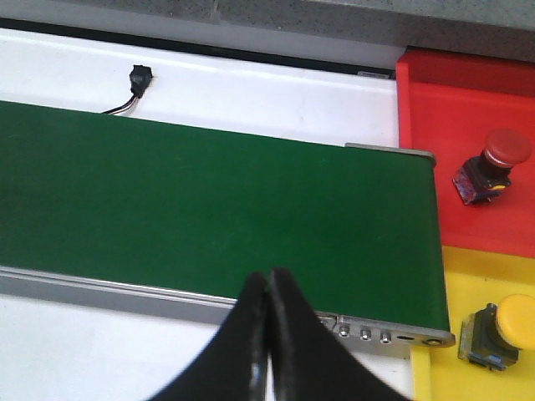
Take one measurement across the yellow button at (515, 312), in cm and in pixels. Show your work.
Actual size ≈ 3.5 cm
Edges: (515, 294), (515, 346)
Apparent size = 346 - 294 = 52 px
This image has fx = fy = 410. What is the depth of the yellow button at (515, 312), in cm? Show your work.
Distance from the camera = focal length · actual size / apparent size = 410 · 3.5 / 52 = 27.6 cm
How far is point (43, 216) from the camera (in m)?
0.31
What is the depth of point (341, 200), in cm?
32.3
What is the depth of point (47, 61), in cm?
49.4
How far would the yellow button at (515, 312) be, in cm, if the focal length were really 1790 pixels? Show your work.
Distance from the camera = focal length · actual size / apparent size = 1790 · 3.5 / 52 = 120.5 cm
